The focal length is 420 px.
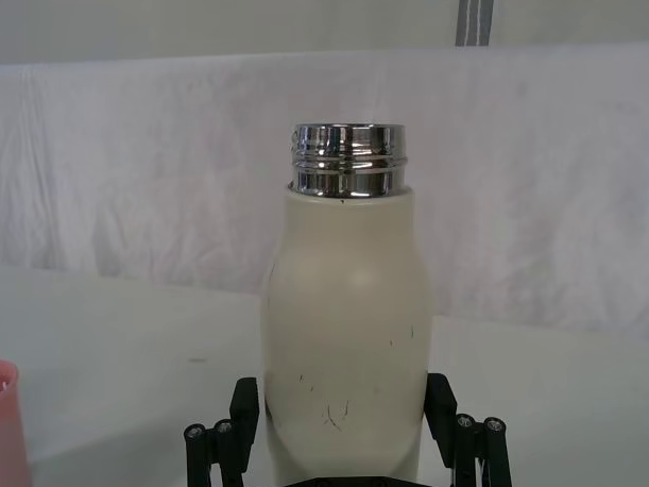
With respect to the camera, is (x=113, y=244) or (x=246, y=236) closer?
(x=246, y=236)

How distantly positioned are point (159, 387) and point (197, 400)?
4.3cm

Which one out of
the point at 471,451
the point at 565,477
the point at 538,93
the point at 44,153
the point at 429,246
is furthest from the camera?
the point at 44,153

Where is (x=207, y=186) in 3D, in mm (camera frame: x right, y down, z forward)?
(-167, -81, 599)

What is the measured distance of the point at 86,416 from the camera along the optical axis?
331mm

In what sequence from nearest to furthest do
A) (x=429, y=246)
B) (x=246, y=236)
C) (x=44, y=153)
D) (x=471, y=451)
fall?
(x=471, y=451)
(x=429, y=246)
(x=246, y=236)
(x=44, y=153)

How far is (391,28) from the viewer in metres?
0.70

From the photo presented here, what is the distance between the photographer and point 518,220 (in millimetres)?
501

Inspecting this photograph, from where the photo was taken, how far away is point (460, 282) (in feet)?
1.76

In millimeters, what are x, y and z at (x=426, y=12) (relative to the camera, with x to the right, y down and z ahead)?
(164, -371, 674)

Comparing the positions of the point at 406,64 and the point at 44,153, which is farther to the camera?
the point at 44,153

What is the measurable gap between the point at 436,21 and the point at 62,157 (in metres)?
0.63

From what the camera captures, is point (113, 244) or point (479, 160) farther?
point (113, 244)

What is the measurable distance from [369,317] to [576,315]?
1.593 feet

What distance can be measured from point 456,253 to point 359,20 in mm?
443

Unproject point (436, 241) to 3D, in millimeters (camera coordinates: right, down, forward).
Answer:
(142, -2, 533)

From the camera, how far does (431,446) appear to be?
11.64 inches

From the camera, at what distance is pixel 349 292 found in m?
0.13

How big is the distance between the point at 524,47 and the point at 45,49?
36.75 inches

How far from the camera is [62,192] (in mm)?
671

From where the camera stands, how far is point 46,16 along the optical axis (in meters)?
0.87

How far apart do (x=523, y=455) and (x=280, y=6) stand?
760mm

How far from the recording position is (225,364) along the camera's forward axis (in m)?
0.40
